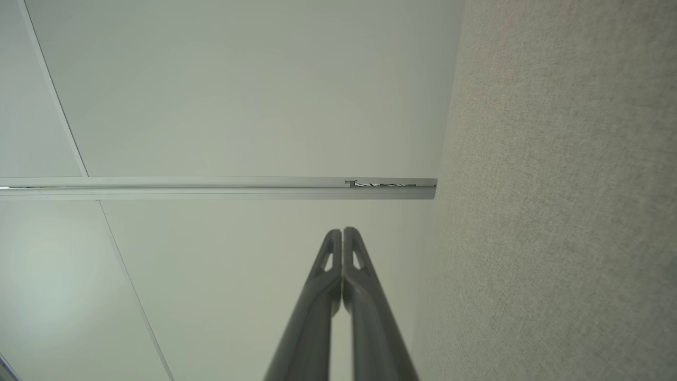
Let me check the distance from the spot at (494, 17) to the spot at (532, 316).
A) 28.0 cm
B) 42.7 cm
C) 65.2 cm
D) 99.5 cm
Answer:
A)
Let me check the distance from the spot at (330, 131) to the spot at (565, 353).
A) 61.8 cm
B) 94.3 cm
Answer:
A)
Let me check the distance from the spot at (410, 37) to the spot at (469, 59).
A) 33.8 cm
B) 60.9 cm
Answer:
A)
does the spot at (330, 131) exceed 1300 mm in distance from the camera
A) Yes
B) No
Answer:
B)
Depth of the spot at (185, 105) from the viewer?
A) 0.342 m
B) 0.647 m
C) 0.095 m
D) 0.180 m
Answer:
B)
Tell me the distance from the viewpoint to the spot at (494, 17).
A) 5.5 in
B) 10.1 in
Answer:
B)
